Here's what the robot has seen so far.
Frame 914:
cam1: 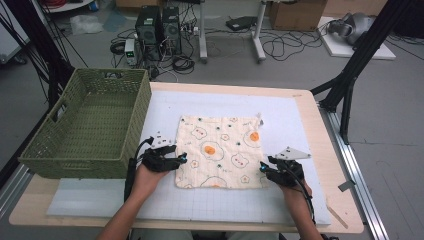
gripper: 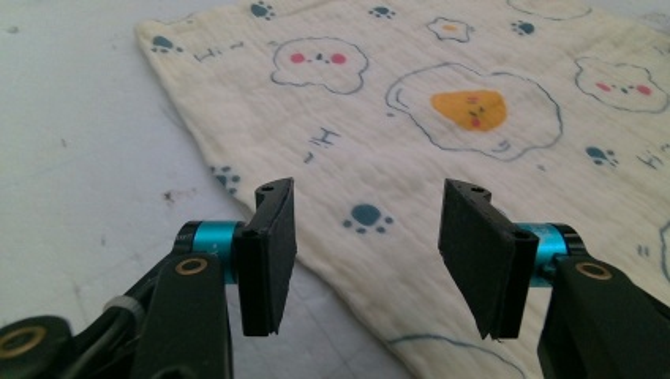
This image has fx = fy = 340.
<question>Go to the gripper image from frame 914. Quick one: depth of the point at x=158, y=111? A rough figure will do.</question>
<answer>162 mm</answer>
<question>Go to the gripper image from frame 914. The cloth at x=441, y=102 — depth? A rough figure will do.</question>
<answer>183 mm</answer>
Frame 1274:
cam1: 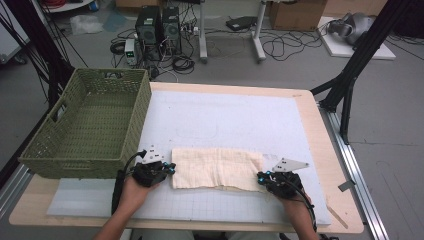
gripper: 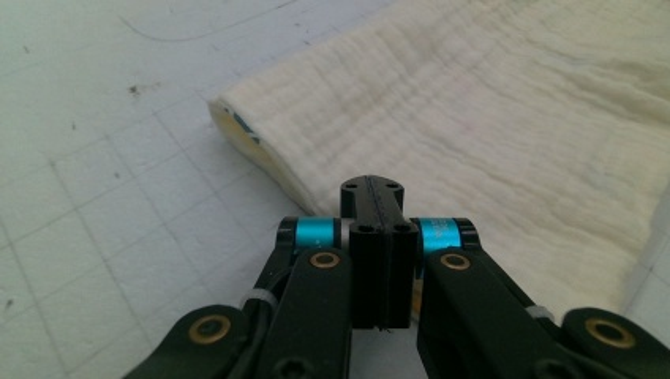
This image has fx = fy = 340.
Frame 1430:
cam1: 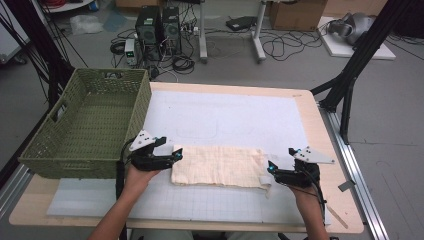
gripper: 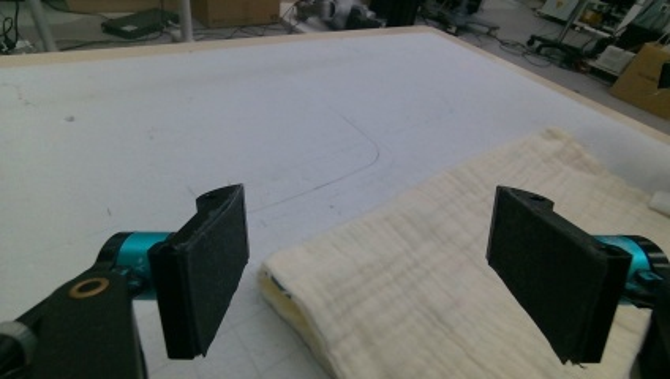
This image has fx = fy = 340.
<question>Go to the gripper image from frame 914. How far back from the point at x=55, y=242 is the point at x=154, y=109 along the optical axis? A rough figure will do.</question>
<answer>41 mm</answer>
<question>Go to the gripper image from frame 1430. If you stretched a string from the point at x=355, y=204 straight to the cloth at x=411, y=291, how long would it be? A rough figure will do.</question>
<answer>67 mm</answer>
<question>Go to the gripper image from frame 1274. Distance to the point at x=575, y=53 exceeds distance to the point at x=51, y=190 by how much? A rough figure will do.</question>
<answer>65 mm</answer>
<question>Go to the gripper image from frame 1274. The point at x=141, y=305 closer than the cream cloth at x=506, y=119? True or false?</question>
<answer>True</answer>
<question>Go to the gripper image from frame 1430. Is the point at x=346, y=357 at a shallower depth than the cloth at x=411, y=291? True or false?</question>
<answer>True</answer>
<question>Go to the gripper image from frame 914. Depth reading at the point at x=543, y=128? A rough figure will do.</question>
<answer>177 mm</answer>
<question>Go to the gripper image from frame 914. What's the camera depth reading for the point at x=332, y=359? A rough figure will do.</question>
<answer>107 mm</answer>
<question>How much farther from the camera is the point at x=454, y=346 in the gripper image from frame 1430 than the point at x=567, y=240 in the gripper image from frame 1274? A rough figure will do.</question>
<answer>35 mm</answer>
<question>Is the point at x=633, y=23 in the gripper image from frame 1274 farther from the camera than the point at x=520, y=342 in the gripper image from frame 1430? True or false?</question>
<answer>True</answer>
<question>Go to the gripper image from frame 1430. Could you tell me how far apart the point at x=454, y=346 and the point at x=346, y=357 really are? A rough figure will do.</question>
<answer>52 mm</answer>
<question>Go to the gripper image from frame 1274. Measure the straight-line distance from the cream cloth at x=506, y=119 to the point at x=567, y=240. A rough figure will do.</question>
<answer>59 mm</answer>
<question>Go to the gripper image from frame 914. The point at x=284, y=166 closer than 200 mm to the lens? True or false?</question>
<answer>True</answer>
